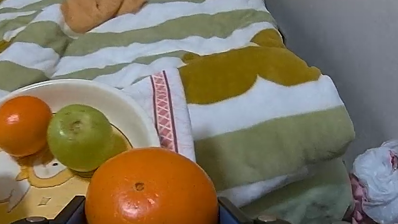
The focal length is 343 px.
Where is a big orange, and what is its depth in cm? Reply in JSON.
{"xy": [151, 212], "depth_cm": 11.2}
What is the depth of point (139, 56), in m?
0.676
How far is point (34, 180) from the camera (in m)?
0.277
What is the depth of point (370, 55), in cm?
58.3
